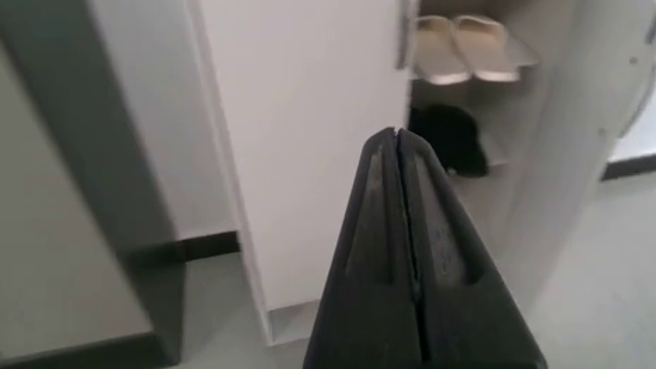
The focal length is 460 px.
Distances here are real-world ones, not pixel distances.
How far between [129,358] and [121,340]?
7.4 cm

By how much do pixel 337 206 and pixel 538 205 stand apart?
330 mm

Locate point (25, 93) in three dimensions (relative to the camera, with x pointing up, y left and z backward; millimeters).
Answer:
(92, 303, -482)

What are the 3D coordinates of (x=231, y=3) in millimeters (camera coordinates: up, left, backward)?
(179, 95, -458)

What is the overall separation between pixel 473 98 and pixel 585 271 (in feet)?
1.56

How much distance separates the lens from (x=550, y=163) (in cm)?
68.1

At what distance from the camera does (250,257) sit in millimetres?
721

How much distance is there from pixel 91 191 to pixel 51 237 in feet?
0.29

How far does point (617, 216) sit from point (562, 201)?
56.1 cm

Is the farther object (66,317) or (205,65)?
(66,317)

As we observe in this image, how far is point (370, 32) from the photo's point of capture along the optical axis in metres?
0.51

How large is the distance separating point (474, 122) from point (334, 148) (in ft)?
1.12

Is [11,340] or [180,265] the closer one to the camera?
[11,340]

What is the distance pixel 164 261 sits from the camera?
2.983 feet

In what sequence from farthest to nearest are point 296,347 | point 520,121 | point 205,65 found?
point 296,347 → point 520,121 → point 205,65

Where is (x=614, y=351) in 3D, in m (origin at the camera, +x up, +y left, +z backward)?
(-0.332, -0.569, -0.898)

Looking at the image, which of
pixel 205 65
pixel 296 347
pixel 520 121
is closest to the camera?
pixel 205 65

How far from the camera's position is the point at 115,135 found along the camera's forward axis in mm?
722

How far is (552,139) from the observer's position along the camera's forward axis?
66.5cm

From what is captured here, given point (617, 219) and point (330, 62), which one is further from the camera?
point (617, 219)

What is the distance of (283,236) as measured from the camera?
713mm

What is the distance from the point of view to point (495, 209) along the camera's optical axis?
878 millimetres

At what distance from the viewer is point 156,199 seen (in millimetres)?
907
